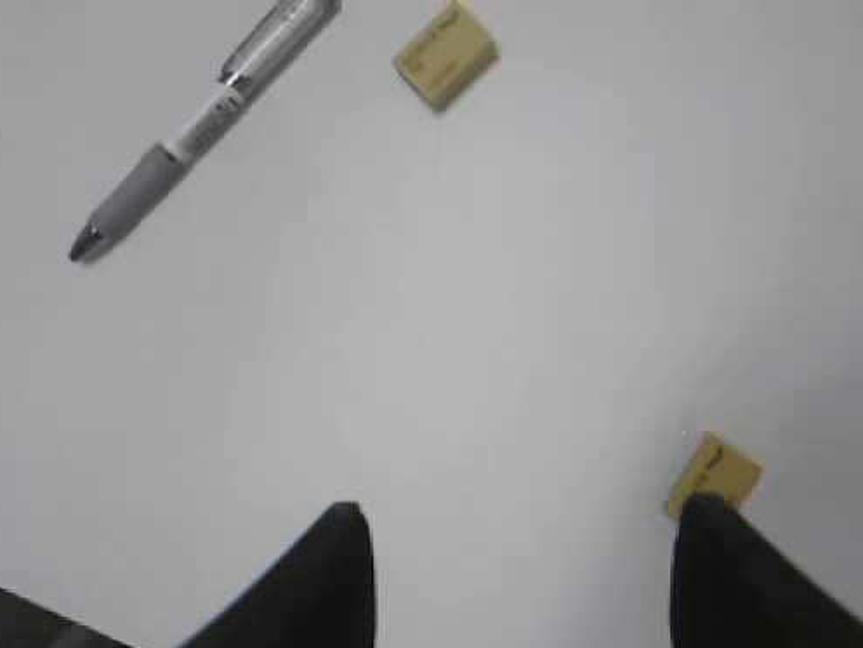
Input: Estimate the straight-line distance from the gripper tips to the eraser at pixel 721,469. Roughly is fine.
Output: It's 19 centimeters.
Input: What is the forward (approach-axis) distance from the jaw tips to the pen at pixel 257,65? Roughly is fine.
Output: 24 centimeters in the pointing direction.
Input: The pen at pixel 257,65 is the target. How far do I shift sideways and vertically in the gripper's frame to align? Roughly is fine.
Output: It's 9 centimeters to the left and 5 centimeters up.
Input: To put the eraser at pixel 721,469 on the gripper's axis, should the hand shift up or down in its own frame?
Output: Move the gripper down.
